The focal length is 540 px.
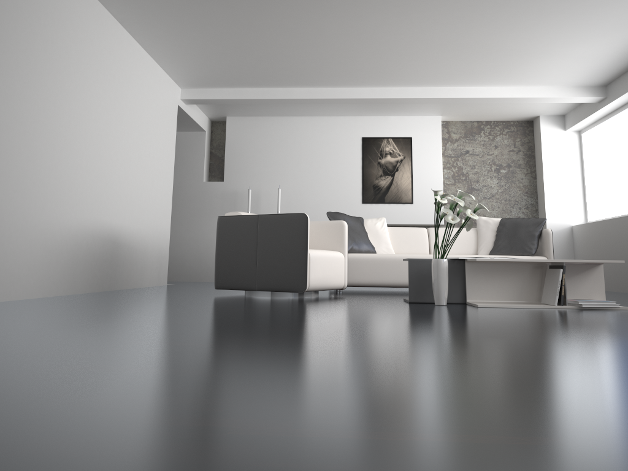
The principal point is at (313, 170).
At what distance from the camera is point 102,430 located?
81cm

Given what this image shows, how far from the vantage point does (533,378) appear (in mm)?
1246

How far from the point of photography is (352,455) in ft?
2.36

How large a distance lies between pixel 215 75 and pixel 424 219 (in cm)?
361

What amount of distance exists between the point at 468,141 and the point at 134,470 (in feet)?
26.6

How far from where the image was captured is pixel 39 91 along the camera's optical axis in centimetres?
381

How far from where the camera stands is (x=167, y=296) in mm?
4219

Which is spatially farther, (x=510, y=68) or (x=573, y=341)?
(x=510, y=68)

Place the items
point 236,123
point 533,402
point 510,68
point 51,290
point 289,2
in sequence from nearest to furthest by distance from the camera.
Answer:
1. point 533,402
2. point 51,290
3. point 289,2
4. point 510,68
5. point 236,123

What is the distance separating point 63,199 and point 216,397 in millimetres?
3570

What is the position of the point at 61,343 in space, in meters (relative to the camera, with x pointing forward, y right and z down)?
(1.68, -0.78, 0.54)

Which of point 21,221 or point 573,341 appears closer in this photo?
point 573,341

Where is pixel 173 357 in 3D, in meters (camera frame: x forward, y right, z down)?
(1.45, -0.38, 0.50)

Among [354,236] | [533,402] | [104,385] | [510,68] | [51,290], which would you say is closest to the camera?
[533,402]

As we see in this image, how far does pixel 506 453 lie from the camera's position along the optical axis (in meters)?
0.74

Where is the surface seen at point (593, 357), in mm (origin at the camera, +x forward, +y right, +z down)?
(1567, 812, 541)

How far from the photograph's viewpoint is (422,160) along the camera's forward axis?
800 cm

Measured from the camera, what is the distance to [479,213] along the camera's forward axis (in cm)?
810

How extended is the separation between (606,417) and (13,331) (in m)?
1.90

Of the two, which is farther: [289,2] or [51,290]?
[289,2]

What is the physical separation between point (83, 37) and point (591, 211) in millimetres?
6880

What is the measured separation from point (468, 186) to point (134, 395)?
7.64 meters

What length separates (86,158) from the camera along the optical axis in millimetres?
4494
